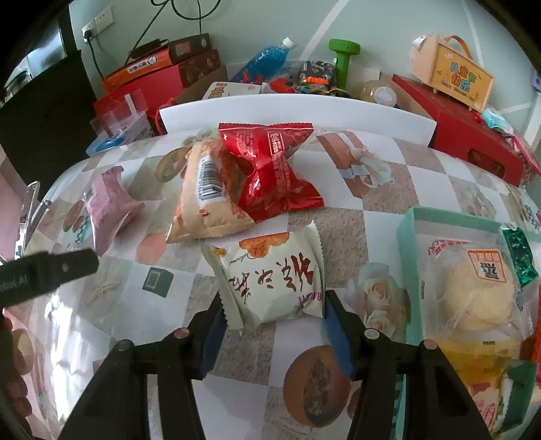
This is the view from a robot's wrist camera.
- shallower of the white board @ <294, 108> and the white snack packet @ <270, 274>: white snack packet
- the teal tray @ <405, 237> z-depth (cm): 13
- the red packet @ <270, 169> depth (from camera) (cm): 13
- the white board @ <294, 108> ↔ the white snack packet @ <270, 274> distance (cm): 21
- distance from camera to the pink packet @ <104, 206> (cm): 14
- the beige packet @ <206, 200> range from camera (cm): 13
